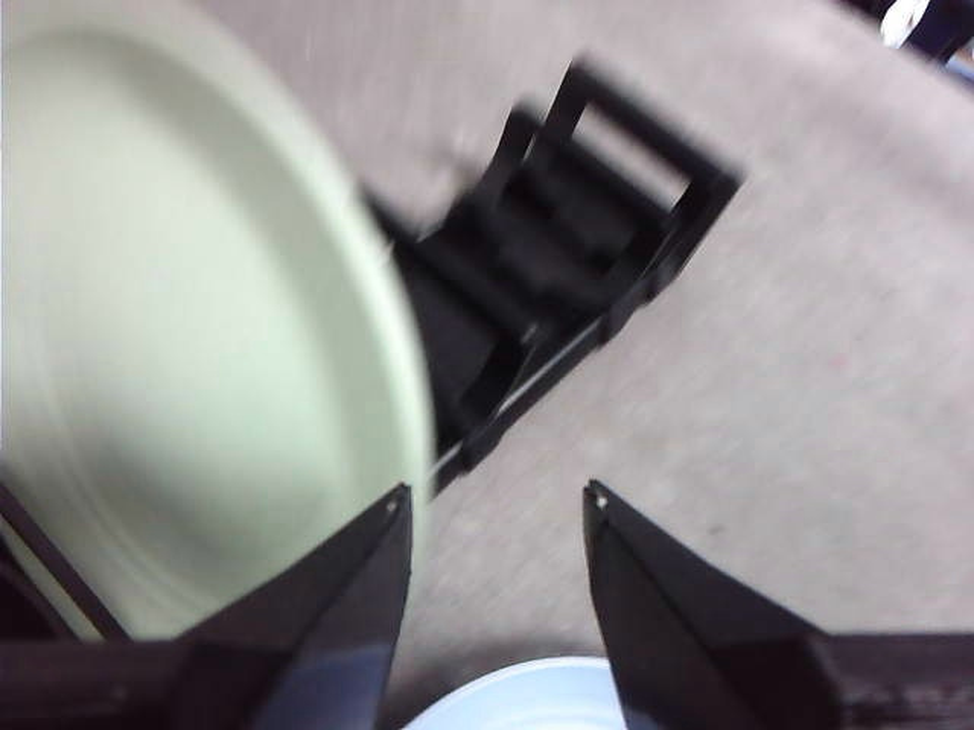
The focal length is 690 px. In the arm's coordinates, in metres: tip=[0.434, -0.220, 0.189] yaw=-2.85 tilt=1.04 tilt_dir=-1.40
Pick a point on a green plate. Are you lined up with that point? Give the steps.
Green plate: pixel (184, 336)
Going straight down, the gripper lands at: (408, 711)
Gap right in the picture ≈ -0.084 m
Gap up in the picture ≈ 0.074 m
Picture right, in the arm's axes = (cos(yaw), sin(yaw)) = (cos(-2.85), sin(-2.85)) = (-0.958, -0.287)
Picture up, in the arm's axes = (-sin(yaw), cos(yaw)) = (0.287, -0.958)
Move = gap right × picture right + gap up × picture up = -0.084 × (-0.958, -0.287) + 0.074 × (0.287, -0.958) = (0.102, -0.047) m
Goal = tip + move = (0.434, -0.220) + (0.102, -0.047) = (0.536, -0.267) m
Distance to move = √(0.102² + (-0.047)²) = 0.112 m
Lined up (within 0.02 m)? 0.112 ≥ 0.02, so no
